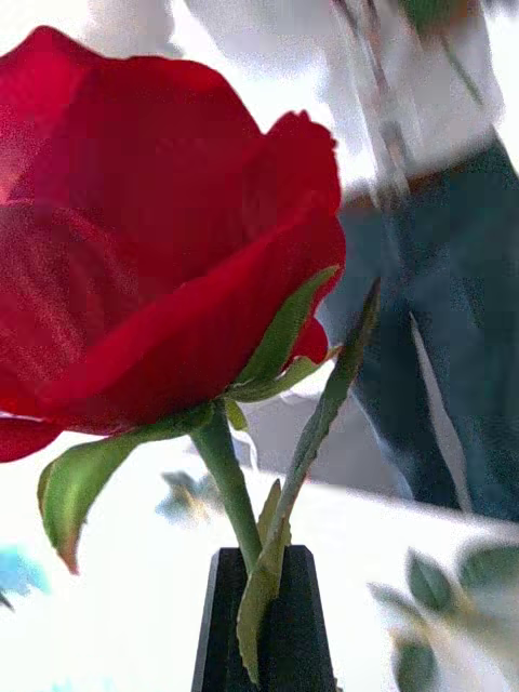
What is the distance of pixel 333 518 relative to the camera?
0.449 m

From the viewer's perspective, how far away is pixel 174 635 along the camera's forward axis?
40.1cm

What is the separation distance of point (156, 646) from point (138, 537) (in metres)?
0.146

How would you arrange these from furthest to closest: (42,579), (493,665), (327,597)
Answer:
(42,579), (327,597), (493,665)

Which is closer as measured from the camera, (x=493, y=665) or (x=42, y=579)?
(x=493, y=665)

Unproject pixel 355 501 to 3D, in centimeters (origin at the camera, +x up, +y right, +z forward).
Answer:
(-16.6, 10.9, 45.6)

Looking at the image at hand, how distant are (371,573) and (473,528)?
10.1 cm

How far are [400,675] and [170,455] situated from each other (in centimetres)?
41.9

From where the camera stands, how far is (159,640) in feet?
1.322

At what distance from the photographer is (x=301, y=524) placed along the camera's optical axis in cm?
45.6

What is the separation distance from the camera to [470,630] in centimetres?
31.8

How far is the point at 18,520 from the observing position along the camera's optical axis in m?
0.652

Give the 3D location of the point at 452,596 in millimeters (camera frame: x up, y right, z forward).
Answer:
(-201, 160, 340)

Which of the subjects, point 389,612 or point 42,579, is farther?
point 42,579

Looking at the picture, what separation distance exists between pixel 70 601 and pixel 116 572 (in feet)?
0.187

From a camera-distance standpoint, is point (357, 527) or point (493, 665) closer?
point (493, 665)

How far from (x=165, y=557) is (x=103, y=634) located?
0.093 m

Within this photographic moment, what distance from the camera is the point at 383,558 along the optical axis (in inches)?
15.40

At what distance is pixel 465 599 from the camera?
334 millimetres

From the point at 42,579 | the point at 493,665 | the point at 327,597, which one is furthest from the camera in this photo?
the point at 42,579

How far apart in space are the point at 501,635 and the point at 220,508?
0.308m

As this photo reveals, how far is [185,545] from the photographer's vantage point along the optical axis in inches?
19.32

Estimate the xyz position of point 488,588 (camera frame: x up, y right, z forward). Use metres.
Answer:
(-0.191, 0.185, 0.332)
